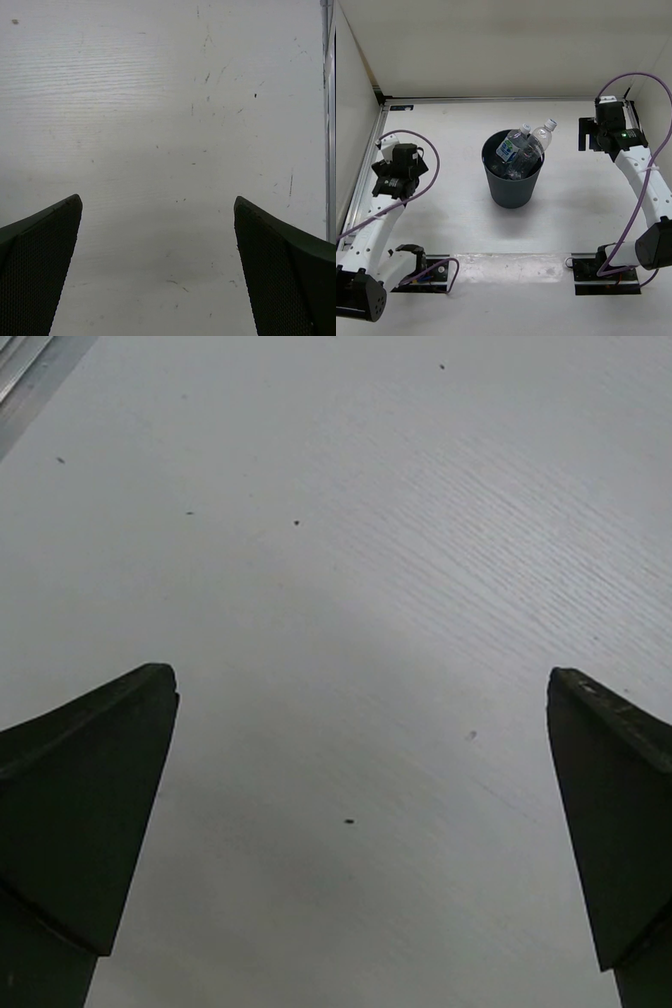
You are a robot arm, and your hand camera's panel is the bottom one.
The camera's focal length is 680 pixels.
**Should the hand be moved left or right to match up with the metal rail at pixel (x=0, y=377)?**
Left.

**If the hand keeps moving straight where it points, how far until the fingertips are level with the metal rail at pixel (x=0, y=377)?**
214 mm.

